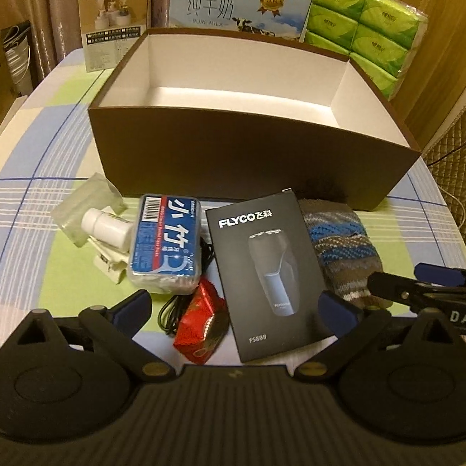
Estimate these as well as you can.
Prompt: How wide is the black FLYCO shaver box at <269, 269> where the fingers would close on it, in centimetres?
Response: About 7.6 centimetres, judging by the image.

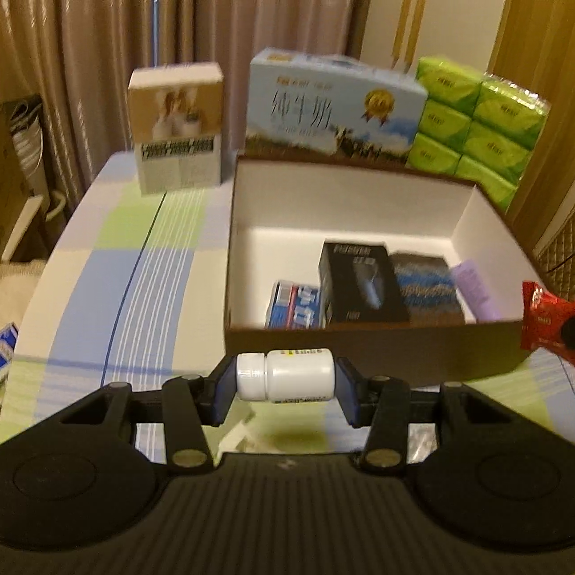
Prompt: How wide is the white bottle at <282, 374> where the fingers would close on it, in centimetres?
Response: About 2.2 centimetres, judging by the image.

